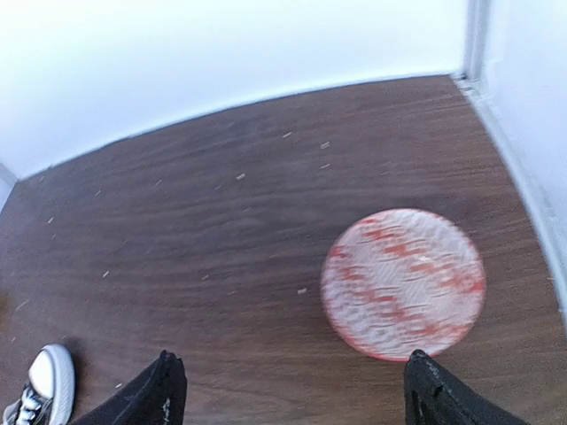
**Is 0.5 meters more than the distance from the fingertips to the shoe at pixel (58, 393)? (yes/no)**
yes

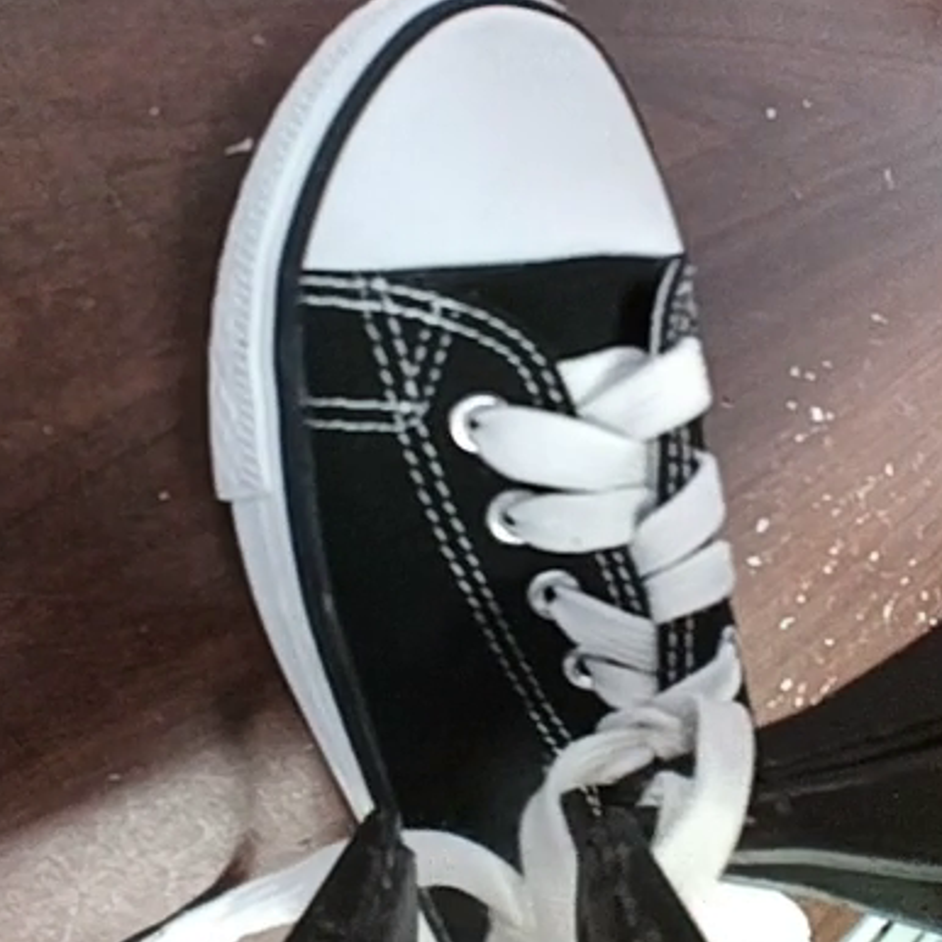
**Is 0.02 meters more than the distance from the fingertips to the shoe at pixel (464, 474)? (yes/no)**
no

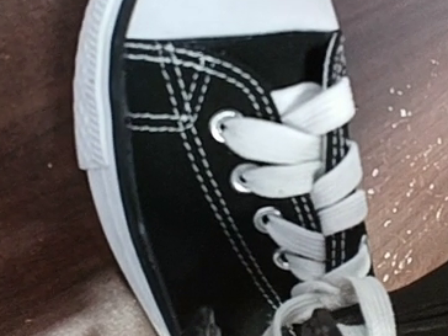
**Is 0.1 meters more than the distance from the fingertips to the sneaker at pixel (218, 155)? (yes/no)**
yes

